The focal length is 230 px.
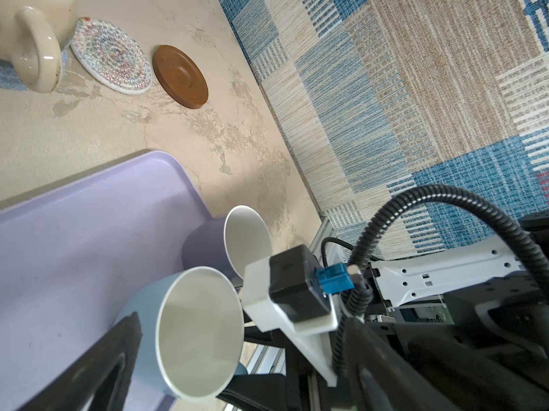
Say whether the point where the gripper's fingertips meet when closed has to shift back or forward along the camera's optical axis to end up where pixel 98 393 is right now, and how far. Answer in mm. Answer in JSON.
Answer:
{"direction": "back", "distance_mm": 25}

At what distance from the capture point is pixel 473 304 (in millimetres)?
193

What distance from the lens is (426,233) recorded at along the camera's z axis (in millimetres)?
686

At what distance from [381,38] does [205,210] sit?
1.870ft

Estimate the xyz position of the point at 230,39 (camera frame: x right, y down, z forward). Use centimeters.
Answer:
(-12.4, -42.3, 60.3)

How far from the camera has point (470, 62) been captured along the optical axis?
538 mm

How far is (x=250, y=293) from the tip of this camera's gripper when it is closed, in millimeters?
40

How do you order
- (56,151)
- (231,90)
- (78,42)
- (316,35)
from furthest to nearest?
(316,35)
(231,90)
(78,42)
(56,151)

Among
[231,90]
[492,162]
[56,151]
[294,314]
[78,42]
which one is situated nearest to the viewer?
[294,314]

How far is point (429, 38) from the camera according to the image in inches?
21.51

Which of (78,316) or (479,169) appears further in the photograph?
(479,169)

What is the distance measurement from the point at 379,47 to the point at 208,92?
43.4 centimetres

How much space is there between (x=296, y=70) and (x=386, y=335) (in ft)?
2.165

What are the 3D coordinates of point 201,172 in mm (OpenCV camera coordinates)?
(-122, -51, 363)

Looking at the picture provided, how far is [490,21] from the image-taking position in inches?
20.09

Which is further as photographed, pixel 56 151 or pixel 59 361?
pixel 56 151

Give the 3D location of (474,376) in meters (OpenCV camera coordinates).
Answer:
(0.099, 0.081, 0.136)

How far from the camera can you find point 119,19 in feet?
1.031

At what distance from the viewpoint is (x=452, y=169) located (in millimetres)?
614

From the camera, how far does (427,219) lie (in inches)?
26.50

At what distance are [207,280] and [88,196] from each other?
0.489 feet

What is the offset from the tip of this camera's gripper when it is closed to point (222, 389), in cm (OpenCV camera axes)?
(-2.4, 7.7, 7.3)

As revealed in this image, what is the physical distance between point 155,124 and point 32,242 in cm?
20.6

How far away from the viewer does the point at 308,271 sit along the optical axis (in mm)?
131

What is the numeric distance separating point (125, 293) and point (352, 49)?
0.687 meters

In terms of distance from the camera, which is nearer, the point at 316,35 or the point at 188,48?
the point at 188,48

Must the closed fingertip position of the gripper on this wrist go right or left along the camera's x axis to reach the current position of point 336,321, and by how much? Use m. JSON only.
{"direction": "right", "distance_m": 0.048}
